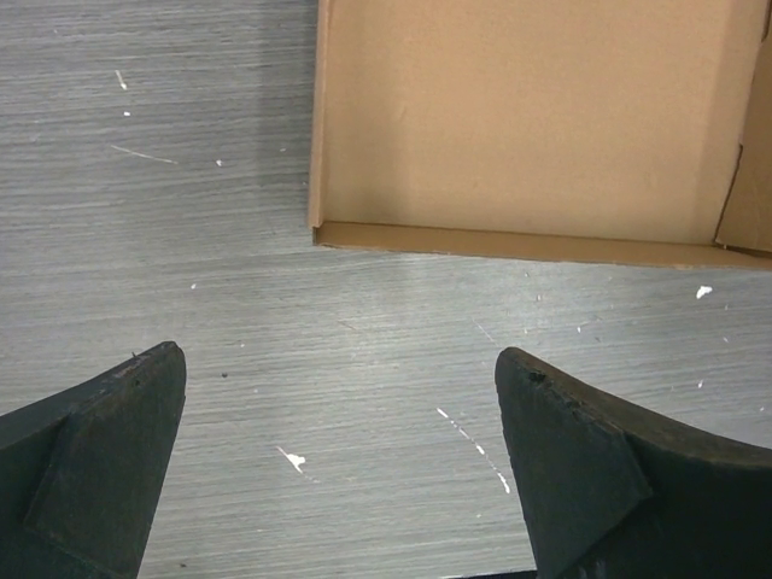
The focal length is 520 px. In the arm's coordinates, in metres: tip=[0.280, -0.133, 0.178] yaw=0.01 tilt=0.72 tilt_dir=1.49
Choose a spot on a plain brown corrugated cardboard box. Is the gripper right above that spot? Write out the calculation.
Plain brown corrugated cardboard box: pixel (615, 132)
Where the gripper would land: (320, 281)
Offset right in the image ≈ 0.174 m
Offset up in the image ≈ 0.087 m
Image right, in the arm's axes = (cos(yaw), sin(yaw)) = (cos(0.01), sin(0.01)) = (1.000, 0.010)
Image up, in the arm's axes = (-sin(yaw), cos(yaw)) = (-0.010, 1.000)
Move = offset right * image right + offset up * image up = 0.174 * (1.000, 0.010) + 0.087 * (-0.010, 1.000) = (0.173, 0.089) m
Goal = tip + move = (0.280, -0.133) + (0.173, 0.089) = (0.453, -0.044) m
Length of the move = sqrt(0.173^2 + 0.089^2) = 0.195 m
Lined up (within 0.02 m)? 0.195 >= 0.02, so no
